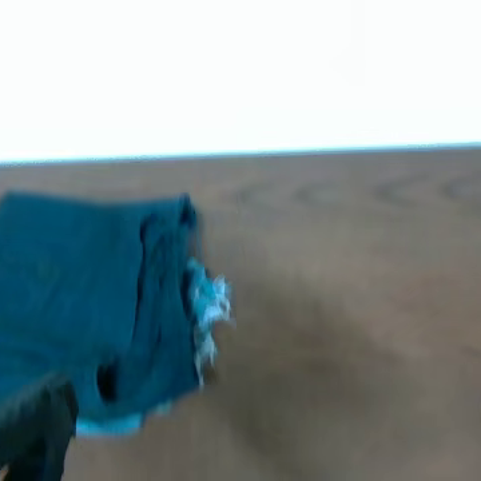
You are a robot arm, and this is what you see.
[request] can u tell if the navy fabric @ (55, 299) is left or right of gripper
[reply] Left
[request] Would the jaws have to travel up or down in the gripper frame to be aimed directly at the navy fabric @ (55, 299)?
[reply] Down
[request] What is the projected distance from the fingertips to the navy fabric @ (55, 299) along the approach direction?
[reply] 27.4 cm
